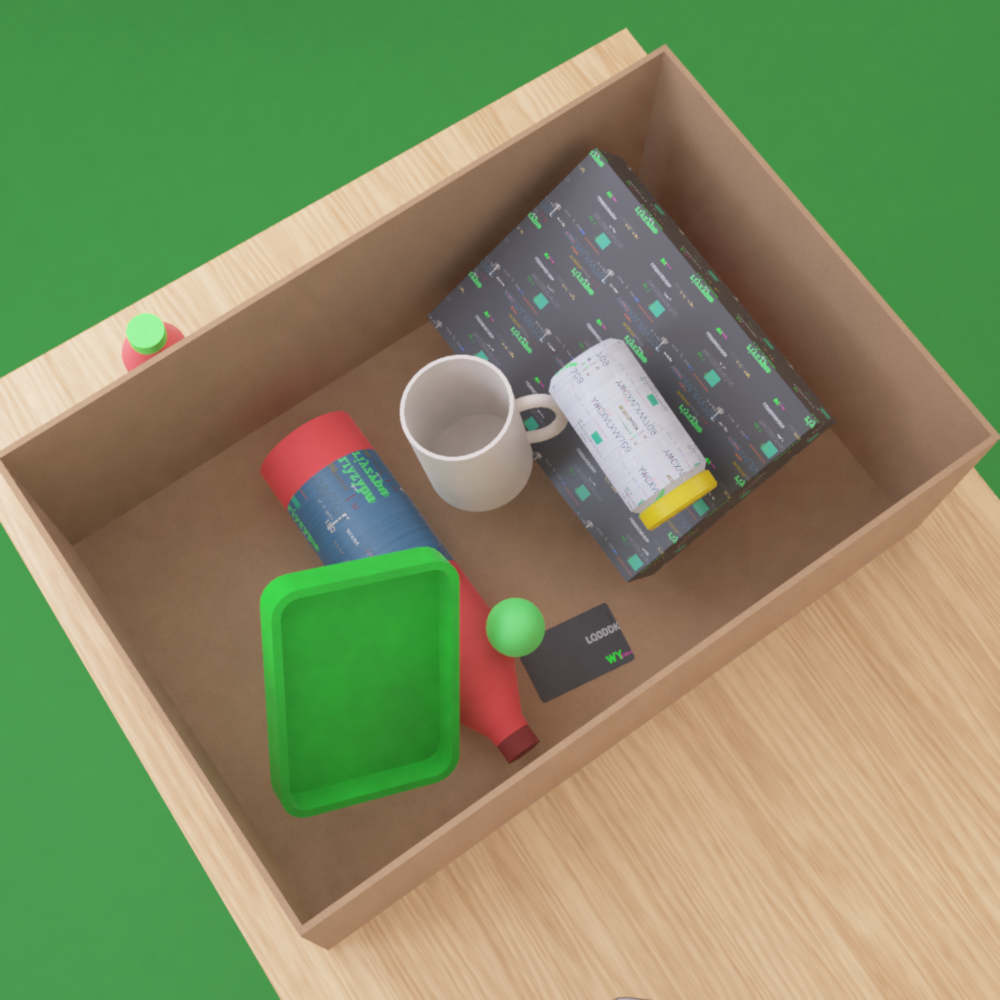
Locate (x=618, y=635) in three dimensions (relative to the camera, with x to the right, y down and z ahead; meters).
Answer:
(0.098, 0.112, 1.298)

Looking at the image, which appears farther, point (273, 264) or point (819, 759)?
point (273, 264)

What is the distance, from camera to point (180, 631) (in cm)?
129.1

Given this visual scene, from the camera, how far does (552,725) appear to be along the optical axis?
1.274 m

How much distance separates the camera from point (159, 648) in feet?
4.221

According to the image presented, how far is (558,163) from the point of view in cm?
127.6

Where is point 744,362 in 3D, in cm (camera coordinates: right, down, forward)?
(18.5, -10.4, 118.8)

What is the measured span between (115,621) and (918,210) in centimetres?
169.6

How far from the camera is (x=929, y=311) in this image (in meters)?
2.433

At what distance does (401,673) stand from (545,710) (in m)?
0.155

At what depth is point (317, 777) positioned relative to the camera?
1.181 m

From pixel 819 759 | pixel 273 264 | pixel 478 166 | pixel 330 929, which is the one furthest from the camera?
pixel 273 264

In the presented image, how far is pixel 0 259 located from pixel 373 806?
1488 millimetres

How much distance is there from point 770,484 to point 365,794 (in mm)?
439

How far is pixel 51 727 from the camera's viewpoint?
7.219 feet

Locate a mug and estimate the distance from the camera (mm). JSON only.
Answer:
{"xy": [467, 422], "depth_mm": 1280}

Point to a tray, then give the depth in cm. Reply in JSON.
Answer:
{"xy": [361, 679], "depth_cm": 116.4}

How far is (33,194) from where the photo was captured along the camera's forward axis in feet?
8.080

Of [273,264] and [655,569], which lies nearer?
[655,569]
